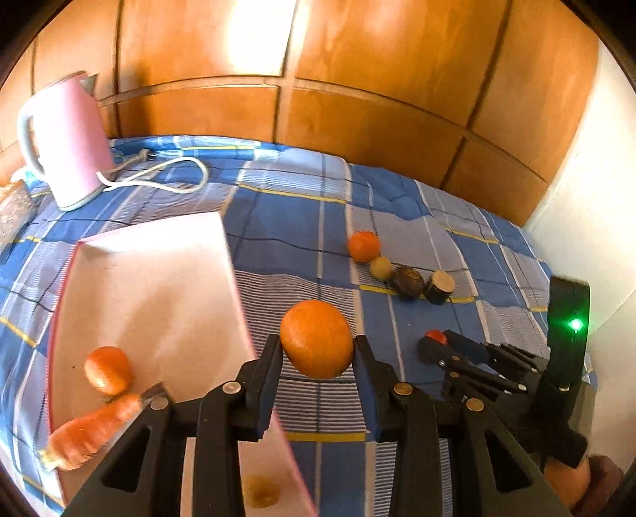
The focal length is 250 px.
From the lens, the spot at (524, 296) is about 12.5 inches away.
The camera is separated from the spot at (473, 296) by 10.9 inches.
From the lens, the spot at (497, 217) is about 18.8 inches away.
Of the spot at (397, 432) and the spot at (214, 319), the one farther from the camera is the spot at (214, 319).
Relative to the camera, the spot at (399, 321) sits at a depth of 9.5 inches.
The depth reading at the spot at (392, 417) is 2.6 inches.
